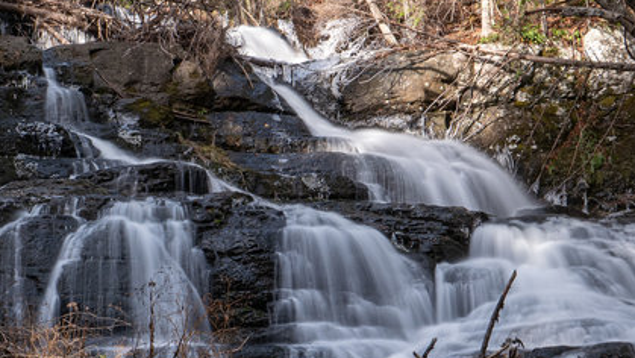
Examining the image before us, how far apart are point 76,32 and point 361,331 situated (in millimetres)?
11639

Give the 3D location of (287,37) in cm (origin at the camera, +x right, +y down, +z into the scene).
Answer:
(-103, -453, 2298)

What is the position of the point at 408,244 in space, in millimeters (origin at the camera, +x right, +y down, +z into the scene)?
(1181, 886, 9571)

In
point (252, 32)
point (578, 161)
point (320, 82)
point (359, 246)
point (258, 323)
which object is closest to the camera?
point (258, 323)

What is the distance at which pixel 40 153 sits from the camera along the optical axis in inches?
456

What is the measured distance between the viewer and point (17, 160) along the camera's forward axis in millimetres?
11190

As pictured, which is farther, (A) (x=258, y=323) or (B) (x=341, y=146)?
(B) (x=341, y=146)

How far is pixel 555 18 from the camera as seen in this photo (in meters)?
16.5

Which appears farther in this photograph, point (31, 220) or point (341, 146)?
point (341, 146)

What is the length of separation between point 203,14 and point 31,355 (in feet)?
49.3

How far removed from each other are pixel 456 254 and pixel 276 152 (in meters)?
5.13

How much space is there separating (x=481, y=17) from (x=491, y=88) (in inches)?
147

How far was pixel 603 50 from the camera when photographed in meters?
15.4

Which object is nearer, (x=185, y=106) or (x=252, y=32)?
(x=185, y=106)

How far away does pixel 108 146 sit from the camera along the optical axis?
41.2 feet

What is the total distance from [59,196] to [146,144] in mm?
4277

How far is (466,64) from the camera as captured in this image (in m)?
16.2

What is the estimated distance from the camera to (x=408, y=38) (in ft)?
62.9

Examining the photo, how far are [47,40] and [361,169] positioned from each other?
8.58 metres

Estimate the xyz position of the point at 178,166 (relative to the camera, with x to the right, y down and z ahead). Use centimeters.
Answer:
(-218, -20, 1084)

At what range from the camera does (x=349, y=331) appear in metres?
8.08

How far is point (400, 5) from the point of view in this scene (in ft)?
74.1

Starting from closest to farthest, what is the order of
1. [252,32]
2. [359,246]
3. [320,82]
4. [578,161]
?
[359,246] < [578,161] < [320,82] < [252,32]
